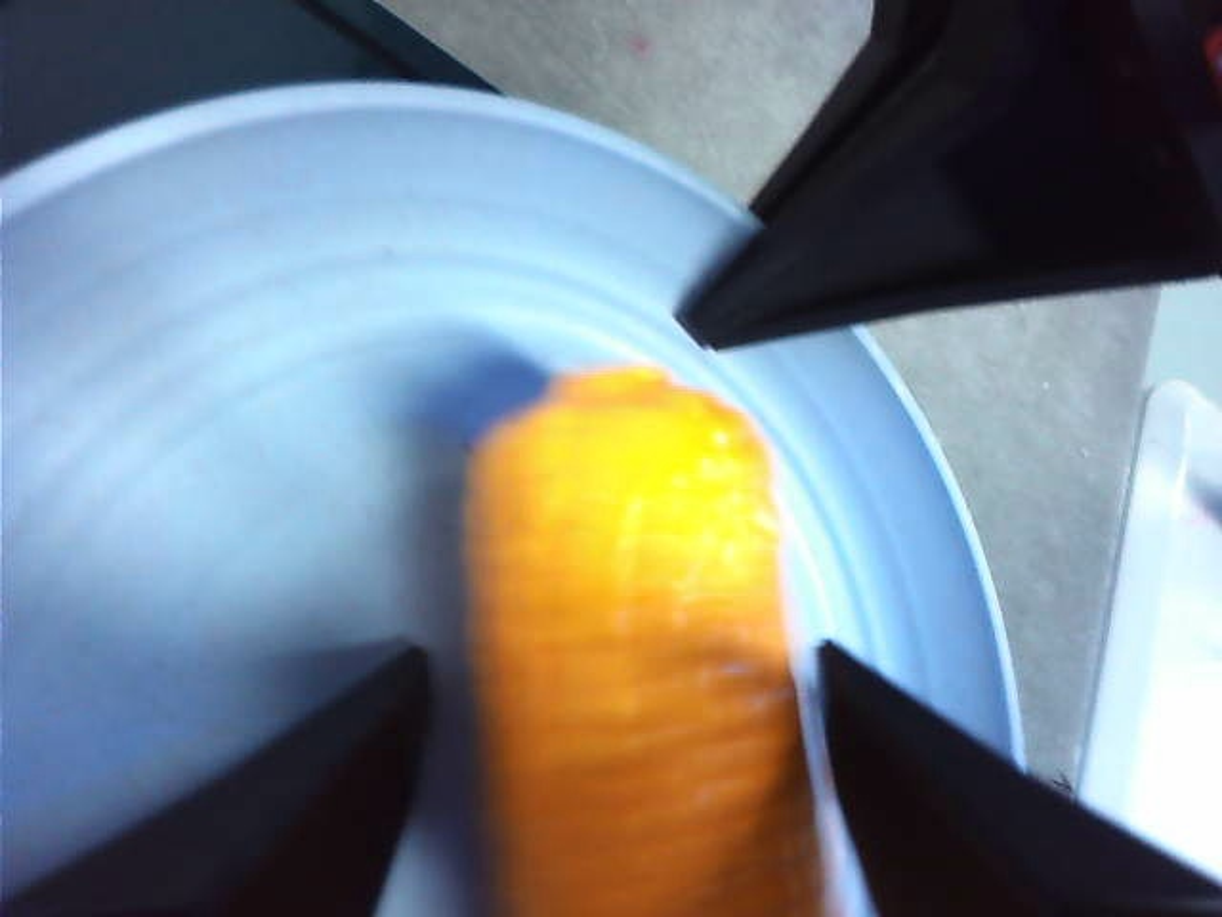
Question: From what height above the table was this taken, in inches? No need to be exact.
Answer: About 9 inches.

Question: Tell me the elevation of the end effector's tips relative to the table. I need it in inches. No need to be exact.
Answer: About 4 inches.

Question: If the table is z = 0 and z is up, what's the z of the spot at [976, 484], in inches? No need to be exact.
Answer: About 0 inches.

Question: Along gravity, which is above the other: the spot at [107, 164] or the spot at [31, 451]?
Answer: The spot at [107, 164].

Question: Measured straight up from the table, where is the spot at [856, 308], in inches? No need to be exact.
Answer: About 5 inches.

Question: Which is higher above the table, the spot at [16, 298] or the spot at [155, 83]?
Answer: The spot at [16, 298].

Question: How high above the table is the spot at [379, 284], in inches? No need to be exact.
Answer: About 4 inches.

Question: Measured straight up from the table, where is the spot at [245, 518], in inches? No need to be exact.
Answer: About 4 inches.

